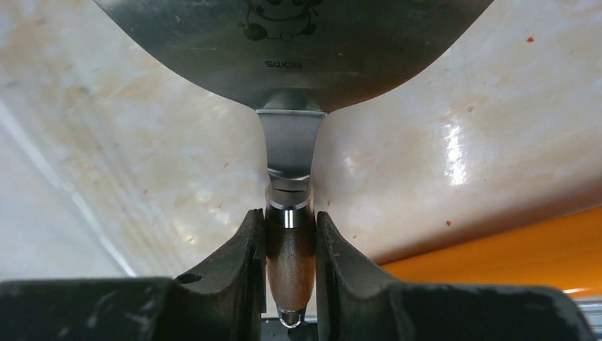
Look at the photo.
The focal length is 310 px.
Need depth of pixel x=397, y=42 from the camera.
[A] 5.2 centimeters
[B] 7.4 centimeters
B
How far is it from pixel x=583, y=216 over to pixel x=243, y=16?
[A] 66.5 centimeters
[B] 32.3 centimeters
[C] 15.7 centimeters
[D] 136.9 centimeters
C
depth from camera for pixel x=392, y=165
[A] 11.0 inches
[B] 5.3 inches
B
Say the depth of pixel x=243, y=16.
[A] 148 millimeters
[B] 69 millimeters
B
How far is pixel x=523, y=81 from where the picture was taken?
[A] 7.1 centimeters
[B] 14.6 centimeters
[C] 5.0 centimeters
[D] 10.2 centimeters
D
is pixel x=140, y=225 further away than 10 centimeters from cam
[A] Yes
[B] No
A
